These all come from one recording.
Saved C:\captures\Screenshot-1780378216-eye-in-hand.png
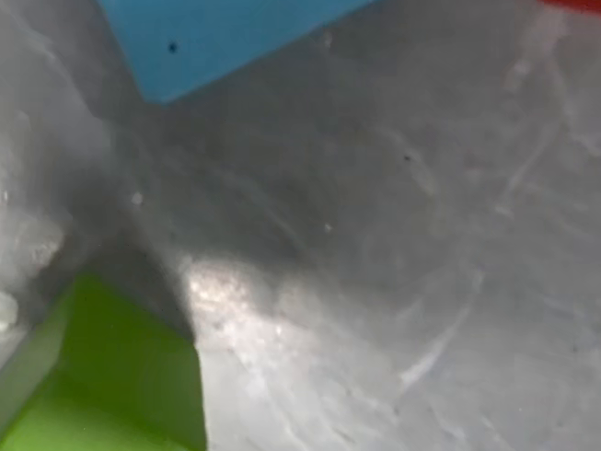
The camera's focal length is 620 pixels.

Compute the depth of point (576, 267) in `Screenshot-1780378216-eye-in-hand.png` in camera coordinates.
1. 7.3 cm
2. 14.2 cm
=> 2
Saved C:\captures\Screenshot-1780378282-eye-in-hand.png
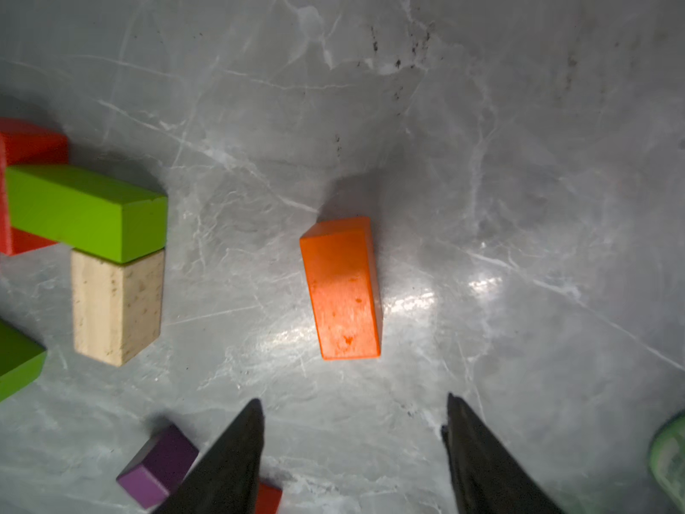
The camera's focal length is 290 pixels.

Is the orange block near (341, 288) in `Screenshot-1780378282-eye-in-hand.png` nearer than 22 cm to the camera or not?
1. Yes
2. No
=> 1
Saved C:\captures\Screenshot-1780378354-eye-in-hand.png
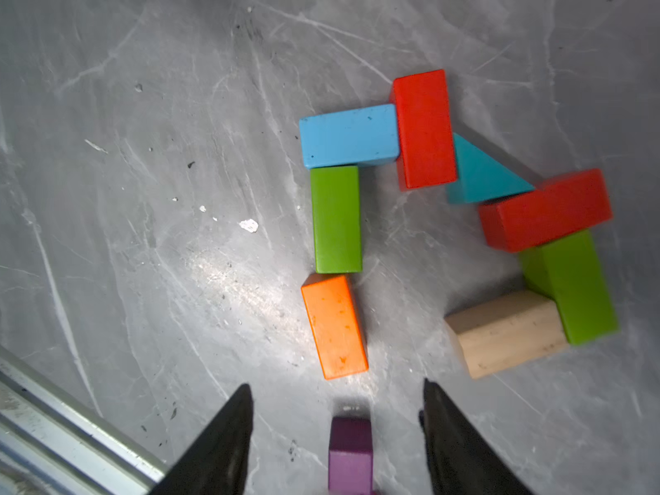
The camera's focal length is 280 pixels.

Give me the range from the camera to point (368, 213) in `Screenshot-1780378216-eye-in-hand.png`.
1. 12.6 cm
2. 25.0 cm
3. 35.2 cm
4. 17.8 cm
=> 1
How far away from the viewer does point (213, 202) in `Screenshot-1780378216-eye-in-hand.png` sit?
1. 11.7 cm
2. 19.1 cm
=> 1
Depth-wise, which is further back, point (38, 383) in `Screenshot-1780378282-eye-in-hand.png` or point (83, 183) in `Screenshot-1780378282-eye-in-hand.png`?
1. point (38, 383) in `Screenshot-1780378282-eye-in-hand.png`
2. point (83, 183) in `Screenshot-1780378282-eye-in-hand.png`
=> 1
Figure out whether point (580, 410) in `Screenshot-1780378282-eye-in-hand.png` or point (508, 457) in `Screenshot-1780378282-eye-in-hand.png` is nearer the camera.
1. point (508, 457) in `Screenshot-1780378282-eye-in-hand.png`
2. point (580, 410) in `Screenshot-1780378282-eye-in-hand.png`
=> 1
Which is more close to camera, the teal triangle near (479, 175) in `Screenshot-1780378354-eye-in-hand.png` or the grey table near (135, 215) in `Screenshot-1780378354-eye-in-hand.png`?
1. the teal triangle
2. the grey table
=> 1
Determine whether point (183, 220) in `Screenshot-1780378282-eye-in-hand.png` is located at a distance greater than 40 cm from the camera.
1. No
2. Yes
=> 1
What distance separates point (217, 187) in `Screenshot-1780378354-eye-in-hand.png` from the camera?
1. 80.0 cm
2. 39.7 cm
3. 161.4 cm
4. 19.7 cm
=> 4
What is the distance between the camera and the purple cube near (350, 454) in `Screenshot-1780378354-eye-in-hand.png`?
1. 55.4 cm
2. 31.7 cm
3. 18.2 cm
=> 3
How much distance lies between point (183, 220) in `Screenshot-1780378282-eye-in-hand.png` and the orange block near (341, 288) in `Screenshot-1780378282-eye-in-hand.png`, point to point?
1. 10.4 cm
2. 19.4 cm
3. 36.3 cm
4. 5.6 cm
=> 1
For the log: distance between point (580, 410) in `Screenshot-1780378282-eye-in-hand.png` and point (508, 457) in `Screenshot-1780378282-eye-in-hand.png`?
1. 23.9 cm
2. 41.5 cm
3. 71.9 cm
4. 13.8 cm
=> 4
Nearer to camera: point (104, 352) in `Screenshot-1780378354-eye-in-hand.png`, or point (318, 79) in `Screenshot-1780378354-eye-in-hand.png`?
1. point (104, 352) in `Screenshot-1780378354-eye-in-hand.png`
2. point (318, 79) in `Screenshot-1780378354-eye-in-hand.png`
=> 2
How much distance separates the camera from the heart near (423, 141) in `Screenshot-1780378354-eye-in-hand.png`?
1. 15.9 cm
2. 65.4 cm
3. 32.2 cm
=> 1
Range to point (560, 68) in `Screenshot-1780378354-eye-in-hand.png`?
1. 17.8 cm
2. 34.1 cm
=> 1
